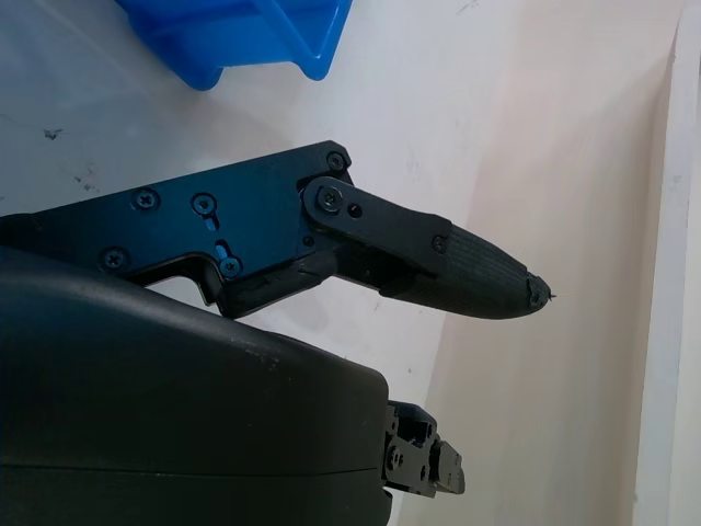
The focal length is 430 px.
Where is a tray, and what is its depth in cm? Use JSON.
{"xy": [236, 33], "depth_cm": 16.6}
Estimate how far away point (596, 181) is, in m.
0.704
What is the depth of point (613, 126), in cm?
72.8
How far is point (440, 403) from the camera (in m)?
0.636
